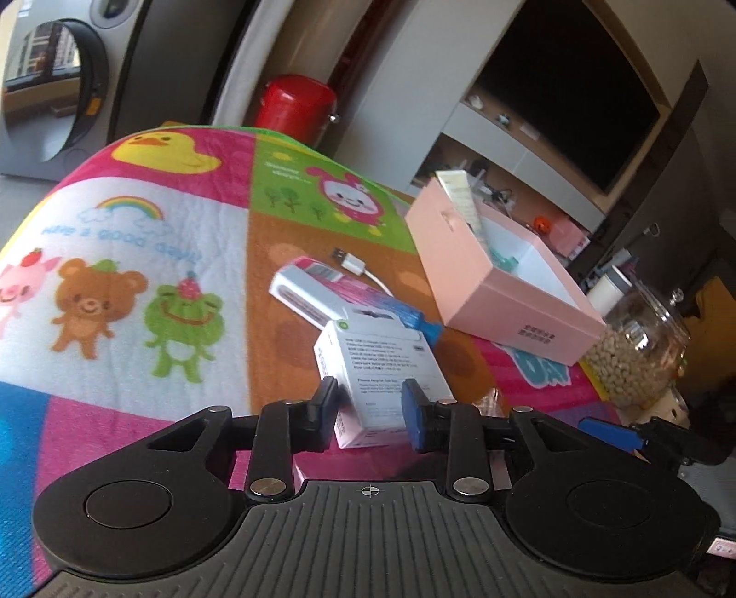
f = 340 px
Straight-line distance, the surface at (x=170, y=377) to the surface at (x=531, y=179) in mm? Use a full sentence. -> The 3D distance between the surface at (x=170, y=377) and the surface at (x=531, y=179) comes to 2303 mm.
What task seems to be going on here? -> Picking up a small box
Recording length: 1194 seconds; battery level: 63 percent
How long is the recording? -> The recording is 1194 seconds long.
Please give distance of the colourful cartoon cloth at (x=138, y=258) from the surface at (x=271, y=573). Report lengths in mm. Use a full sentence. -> The straight-line distance between the colourful cartoon cloth at (x=138, y=258) and the surface at (x=271, y=573) is 200 mm.
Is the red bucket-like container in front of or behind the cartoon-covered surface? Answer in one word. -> Behind
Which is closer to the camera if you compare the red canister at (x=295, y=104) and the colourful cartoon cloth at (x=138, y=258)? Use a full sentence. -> Of the red canister at (x=295, y=104) and the colourful cartoon cloth at (x=138, y=258), nearest the camera position is the colourful cartoon cloth.
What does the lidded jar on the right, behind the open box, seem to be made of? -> Clear glass or plastic
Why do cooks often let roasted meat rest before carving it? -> To keep it juicy
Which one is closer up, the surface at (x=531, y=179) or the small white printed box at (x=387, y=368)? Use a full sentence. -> Between the small white printed box at (x=387, y=368) and the surface at (x=531, y=179), the nearer to the camera turns out to be the small white printed box at (x=387, y=368).
